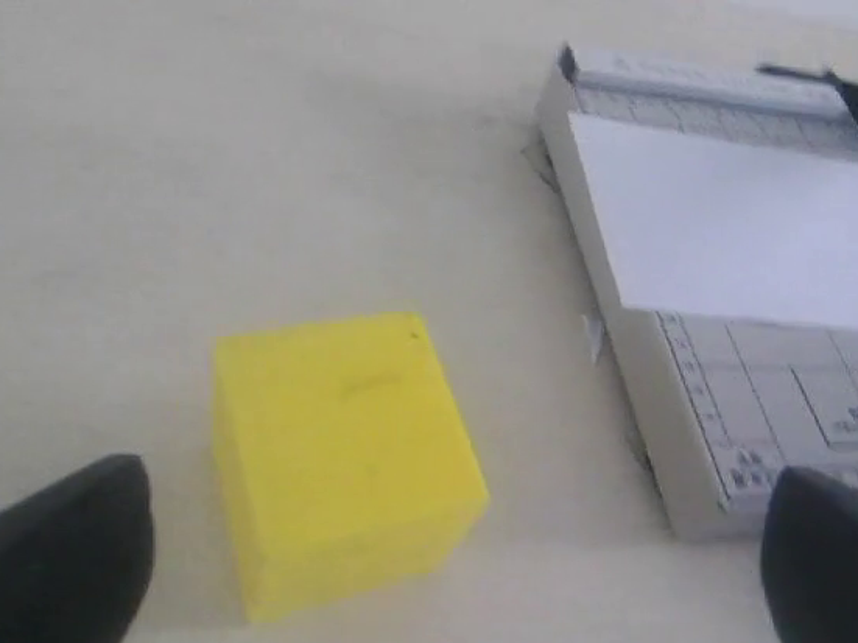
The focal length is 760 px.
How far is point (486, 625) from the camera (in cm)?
24.9
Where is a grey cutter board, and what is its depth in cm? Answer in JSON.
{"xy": [807, 419], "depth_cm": 28.5}
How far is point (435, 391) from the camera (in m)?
0.216
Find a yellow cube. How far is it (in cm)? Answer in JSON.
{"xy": [346, 452], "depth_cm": 20.0}
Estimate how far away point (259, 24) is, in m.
0.393
